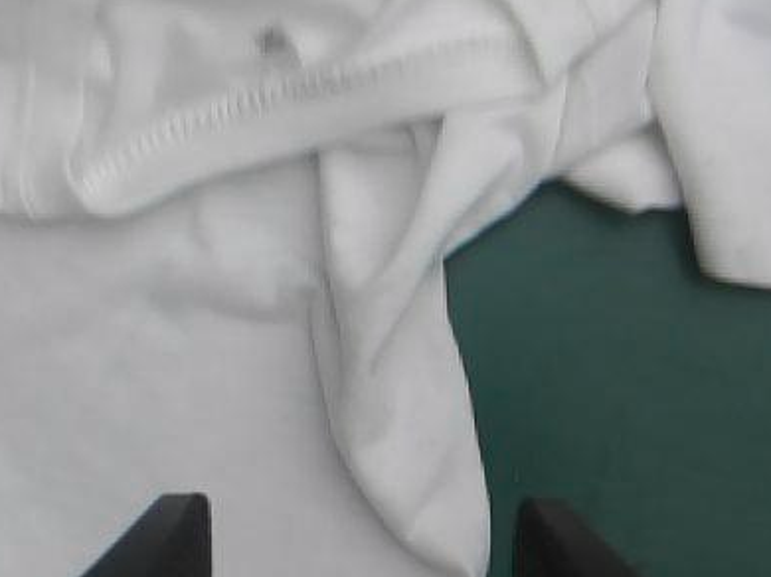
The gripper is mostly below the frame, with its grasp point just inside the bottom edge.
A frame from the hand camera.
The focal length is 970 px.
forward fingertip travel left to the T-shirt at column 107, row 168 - 21.6 centimetres.
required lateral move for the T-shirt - Left.
